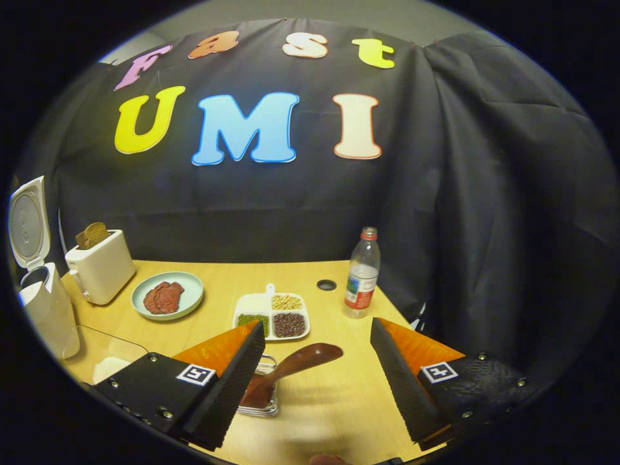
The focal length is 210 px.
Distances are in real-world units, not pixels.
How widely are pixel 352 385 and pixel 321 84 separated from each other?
3.222 feet

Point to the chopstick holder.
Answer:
(265,410)

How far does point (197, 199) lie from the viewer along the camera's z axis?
65.5 centimetres

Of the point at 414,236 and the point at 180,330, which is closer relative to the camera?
the point at 180,330

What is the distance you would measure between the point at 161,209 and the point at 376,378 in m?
0.869

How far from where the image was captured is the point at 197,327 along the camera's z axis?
360mm

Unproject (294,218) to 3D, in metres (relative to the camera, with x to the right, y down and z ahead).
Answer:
(-0.055, -0.054, 0.714)

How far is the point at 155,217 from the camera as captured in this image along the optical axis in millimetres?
640

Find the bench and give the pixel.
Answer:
[346,401]

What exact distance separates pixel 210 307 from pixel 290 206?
1.462ft

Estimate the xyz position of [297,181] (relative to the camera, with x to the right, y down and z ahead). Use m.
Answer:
(-0.043, -0.194, 0.683)

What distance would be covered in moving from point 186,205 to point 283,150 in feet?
1.344

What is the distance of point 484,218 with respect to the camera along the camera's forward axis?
0.469m

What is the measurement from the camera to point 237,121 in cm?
60.3

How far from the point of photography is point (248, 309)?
1.411ft

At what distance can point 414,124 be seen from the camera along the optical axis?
59.7 centimetres

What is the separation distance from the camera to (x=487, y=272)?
451 mm

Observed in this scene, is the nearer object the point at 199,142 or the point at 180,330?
the point at 180,330

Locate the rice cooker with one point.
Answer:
[45,310]
